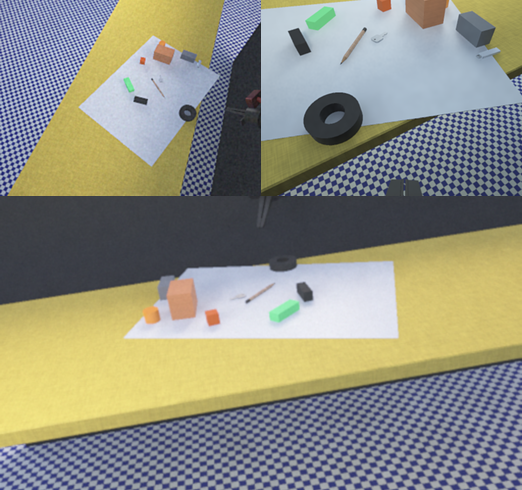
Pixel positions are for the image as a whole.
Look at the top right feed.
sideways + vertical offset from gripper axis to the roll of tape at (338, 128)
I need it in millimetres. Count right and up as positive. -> [-81, +12]
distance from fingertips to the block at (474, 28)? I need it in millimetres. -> 304
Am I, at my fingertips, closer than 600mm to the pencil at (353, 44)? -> Yes
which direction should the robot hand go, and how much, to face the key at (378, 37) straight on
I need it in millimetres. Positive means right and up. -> [-56, +152]
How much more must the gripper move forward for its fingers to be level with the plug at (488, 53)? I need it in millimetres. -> 216
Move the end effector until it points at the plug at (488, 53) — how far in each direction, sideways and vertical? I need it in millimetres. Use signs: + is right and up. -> [+144, +116]
